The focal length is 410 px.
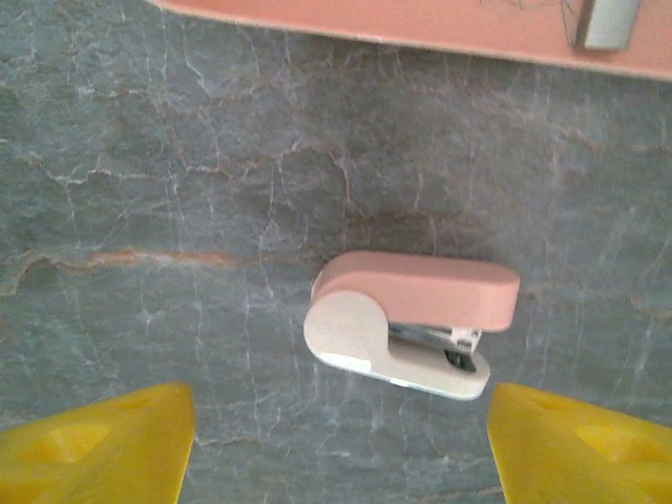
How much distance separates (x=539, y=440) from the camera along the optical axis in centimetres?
7.2

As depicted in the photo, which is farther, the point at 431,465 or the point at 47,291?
the point at 431,465

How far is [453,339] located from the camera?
5.20 inches

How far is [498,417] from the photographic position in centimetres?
8.8

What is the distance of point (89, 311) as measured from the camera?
15.7 centimetres

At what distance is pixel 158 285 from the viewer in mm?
152

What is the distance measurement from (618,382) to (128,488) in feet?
0.559

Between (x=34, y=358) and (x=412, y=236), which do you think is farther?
(x=34, y=358)

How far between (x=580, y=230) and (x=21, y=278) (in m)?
0.204

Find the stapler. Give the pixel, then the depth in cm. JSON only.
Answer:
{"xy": [414, 320], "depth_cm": 12.6}

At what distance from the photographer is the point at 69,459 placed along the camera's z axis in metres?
0.071

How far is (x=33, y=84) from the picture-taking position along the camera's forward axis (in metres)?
0.131

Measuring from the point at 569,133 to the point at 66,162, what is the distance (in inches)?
6.54

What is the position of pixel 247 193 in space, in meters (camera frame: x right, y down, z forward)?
(-0.032, -0.019, 0.140)

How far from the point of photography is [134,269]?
0.151 meters

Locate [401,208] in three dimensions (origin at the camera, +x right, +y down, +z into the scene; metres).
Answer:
(0.021, -0.014, 0.139)

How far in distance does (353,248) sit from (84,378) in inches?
4.92

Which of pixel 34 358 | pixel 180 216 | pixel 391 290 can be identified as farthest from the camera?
pixel 34 358
